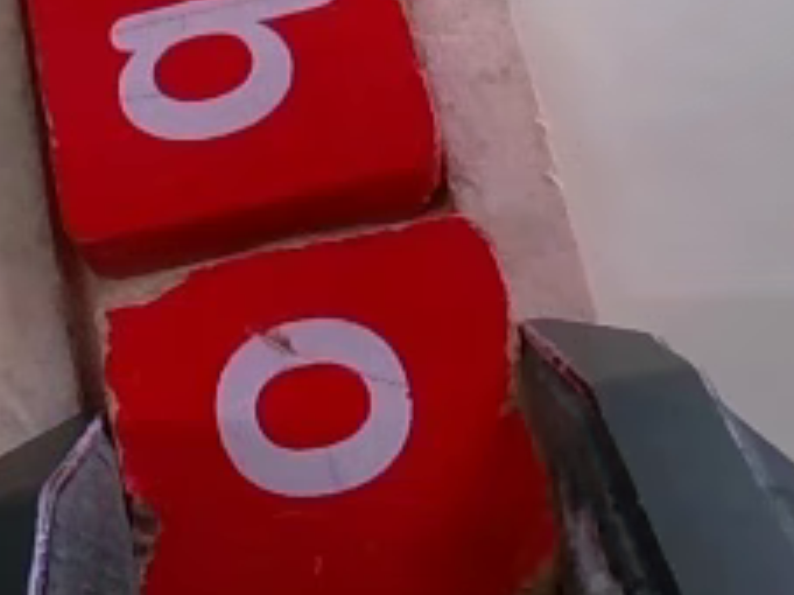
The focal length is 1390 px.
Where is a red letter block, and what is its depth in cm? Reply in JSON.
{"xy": [330, 460], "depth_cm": 9.5}
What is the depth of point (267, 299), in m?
0.100
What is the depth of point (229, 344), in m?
0.098
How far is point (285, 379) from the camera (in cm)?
9.7
